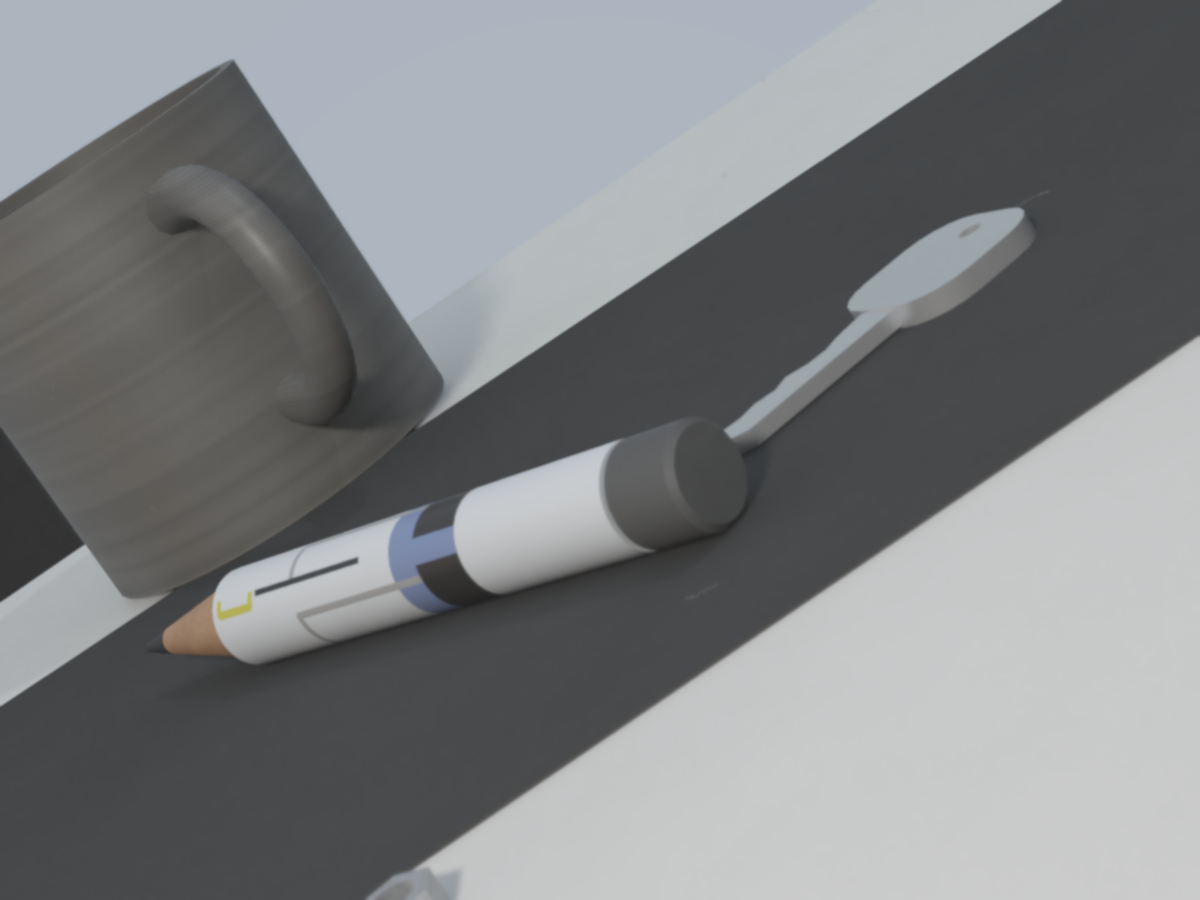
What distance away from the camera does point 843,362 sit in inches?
14.31

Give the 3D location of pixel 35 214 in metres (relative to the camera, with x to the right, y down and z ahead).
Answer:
(-0.105, -0.044, 0.464)

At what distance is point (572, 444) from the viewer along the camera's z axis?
1.368 ft

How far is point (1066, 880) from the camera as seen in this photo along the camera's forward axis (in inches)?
8.22

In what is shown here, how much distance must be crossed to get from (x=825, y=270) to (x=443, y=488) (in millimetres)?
78

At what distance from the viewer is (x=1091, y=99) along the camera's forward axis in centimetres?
42.3

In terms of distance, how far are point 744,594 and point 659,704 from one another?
2.1 centimetres

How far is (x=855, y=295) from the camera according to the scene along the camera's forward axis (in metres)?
0.384

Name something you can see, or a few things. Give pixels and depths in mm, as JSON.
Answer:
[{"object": "mug", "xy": [191, 341], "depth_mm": 473}, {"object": "marker", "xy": [475, 546], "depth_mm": 353}]

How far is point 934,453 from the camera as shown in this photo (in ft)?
1.031

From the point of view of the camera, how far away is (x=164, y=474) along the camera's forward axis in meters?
0.479

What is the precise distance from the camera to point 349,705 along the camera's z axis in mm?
360

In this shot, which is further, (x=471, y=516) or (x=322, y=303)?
(x=322, y=303)

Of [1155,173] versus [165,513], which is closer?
[1155,173]

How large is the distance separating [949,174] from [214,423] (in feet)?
0.485

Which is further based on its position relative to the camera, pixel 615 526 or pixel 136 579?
pixel 136 579

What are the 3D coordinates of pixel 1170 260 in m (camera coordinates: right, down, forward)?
(0.075, -0.025, 0.328)

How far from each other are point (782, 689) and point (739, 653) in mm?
17
